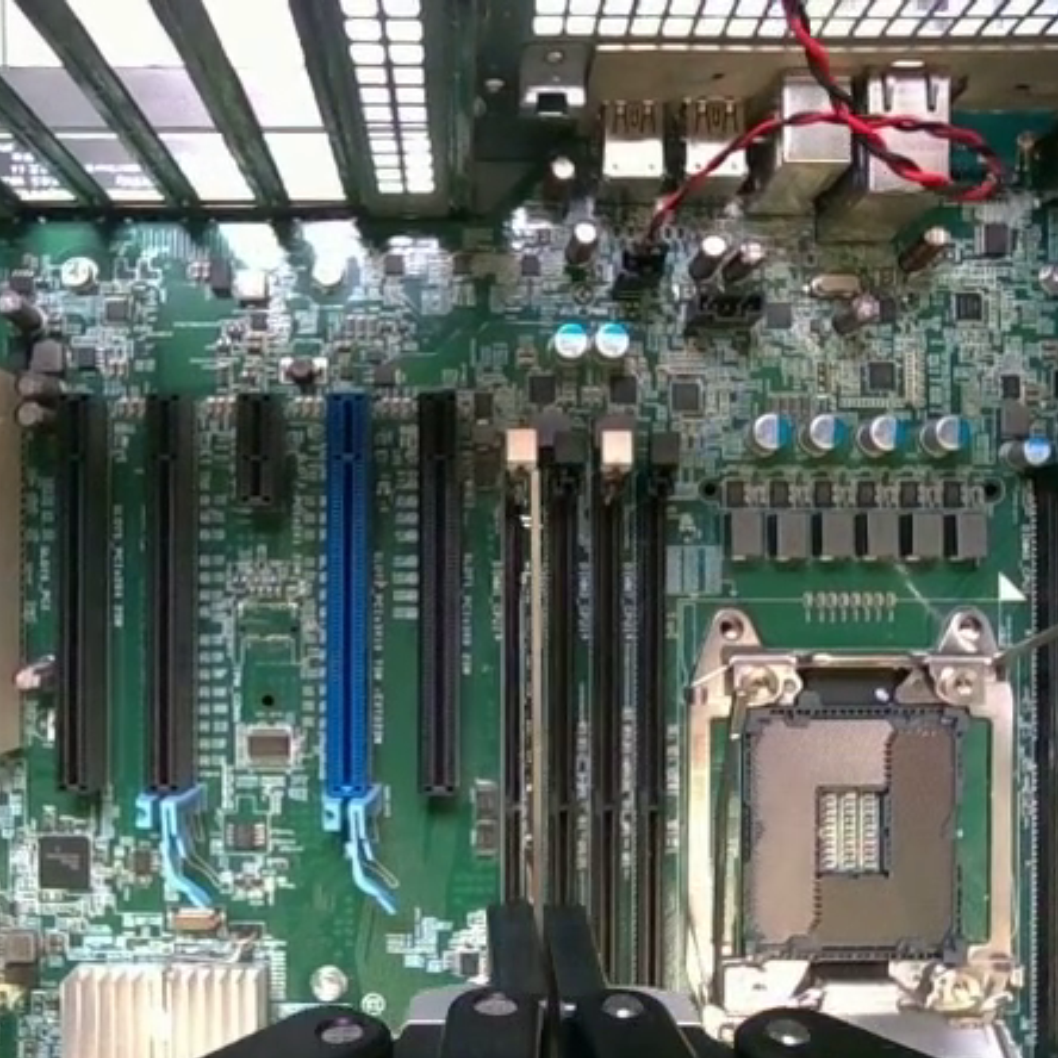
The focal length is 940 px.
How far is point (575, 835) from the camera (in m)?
0.216
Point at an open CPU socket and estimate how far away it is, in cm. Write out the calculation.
Location: (851, 823)
Opposite edges: (687, 839), (1013, 839)
Apparent span = 1013 - 687 = 326 px
True span ≈ 7.7 cm
Depth = focal length × true span / apparent span = 940 × 7.7 / 326 = 22.2 cm
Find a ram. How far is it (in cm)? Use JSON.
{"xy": [532, 692], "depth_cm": 21.2}
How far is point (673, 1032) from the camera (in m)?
0.095
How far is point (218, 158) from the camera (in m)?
0.194
